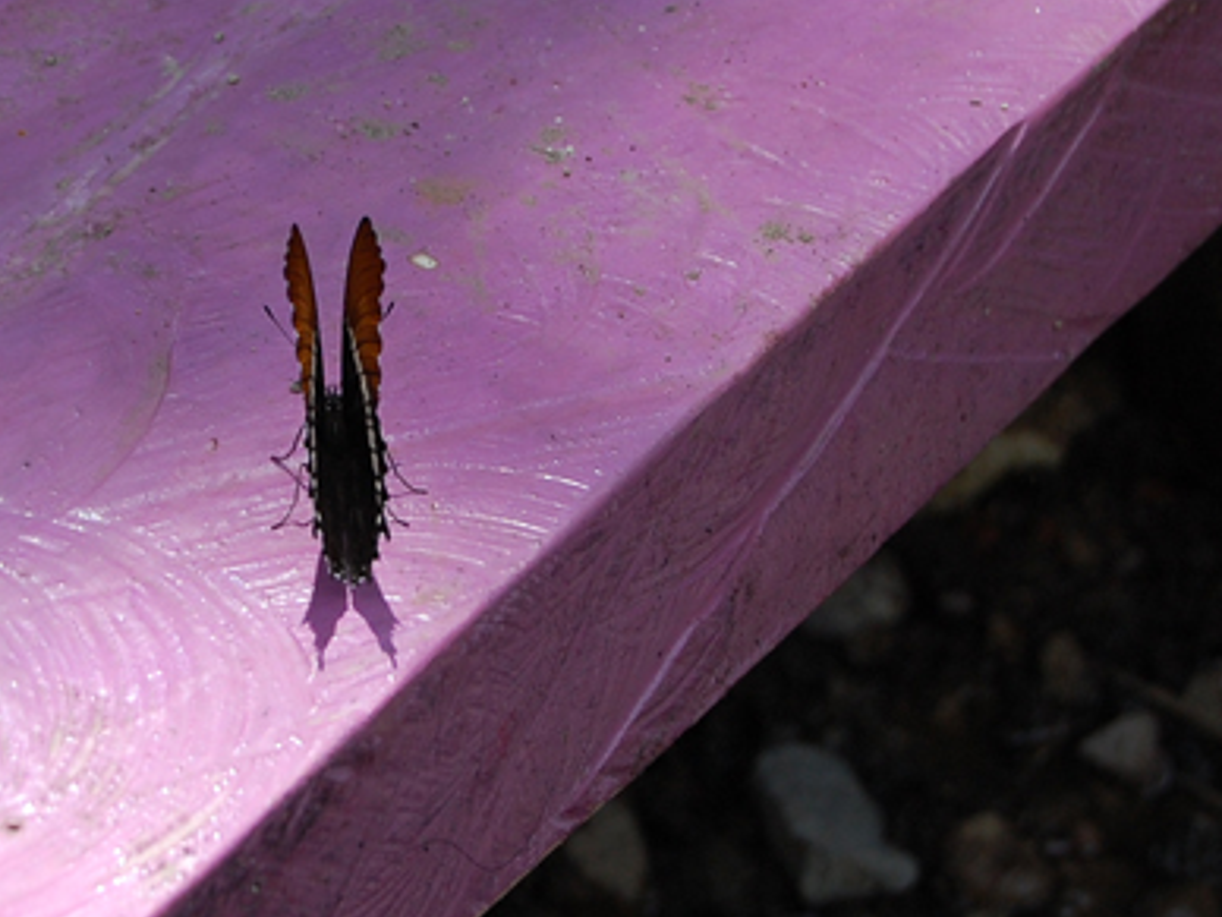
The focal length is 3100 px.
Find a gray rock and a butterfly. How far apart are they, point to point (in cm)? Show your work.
Gray rock: at (826, 827), depth ≈ 62.6 cm
Butterfly: at (344, 404), depth ≈ 37.0 cm
Gap across the image ≈ 13.1 cm
Depth gap = 62.6 − 37.0 = 25.6 cm
Total distance = √(gap across the image² + depth gap²) = √(13.1² + 25.6²) = 28.8 cm
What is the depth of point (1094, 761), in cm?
64.4
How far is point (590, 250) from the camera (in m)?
0.422
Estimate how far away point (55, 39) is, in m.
0.448
